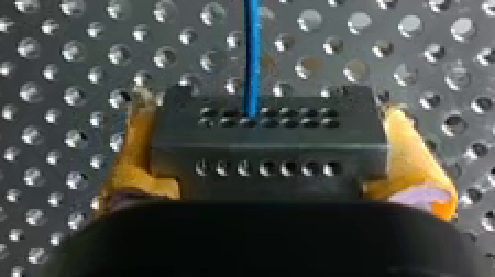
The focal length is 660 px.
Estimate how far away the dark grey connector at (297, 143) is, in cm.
11.2
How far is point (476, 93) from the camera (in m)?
0.265
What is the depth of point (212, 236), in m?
0.081
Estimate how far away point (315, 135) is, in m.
0.115
